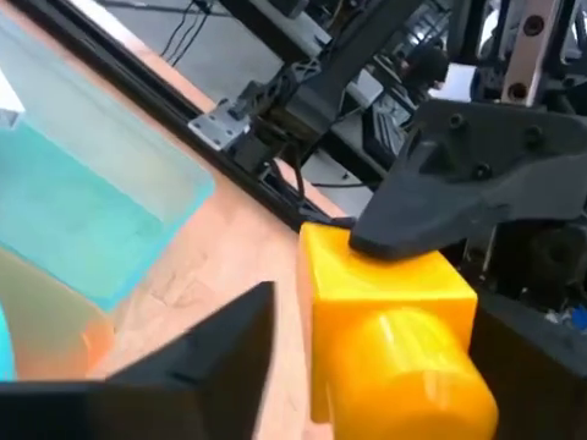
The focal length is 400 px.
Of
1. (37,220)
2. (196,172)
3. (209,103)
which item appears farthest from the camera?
(209,103)

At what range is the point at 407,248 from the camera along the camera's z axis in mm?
88

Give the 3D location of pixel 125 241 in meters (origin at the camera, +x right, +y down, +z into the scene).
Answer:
(-0.138, 0.018, 0.337)

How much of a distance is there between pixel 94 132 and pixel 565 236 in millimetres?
402

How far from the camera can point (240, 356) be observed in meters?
0.077

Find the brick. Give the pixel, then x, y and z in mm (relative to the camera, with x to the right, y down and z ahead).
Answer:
[388,330], at (18, 21, 73)

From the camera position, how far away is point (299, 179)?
22.27 inches

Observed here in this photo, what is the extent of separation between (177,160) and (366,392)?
17.12 inches

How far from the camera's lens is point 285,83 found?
46.6 cm

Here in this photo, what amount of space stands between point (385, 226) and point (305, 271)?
2.2 cm

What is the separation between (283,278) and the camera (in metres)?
0.447

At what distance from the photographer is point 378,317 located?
76 mm

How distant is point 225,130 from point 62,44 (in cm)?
20.5

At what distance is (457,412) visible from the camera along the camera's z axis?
0.063 m

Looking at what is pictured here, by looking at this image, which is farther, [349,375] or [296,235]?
[296,235]

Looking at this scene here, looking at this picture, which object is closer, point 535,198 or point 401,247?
point 401,247

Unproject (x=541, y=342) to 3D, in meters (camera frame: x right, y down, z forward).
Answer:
(0.043, 0.021, 0.065)

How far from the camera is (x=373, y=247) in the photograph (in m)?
0.089
